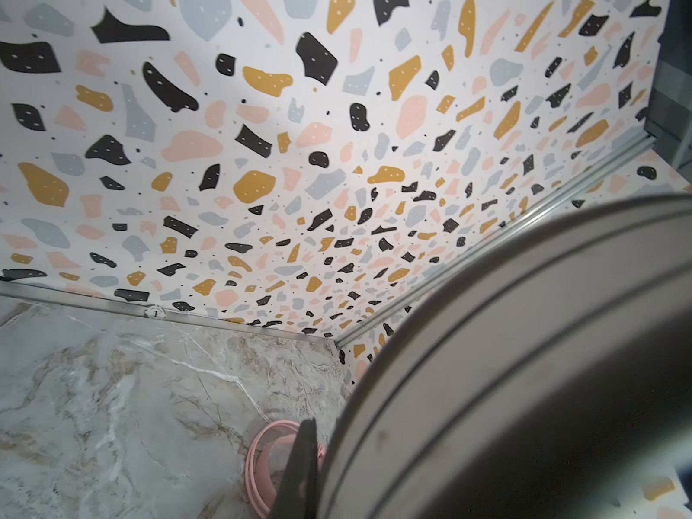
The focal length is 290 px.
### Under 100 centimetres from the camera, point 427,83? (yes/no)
Yes

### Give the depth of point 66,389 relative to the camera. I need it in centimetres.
38.7 centimetres

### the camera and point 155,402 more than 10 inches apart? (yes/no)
Yes

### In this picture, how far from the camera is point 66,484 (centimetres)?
33.7 centimetres

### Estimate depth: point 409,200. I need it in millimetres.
614 millimetres

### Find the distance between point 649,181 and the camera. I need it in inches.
27.7 inches

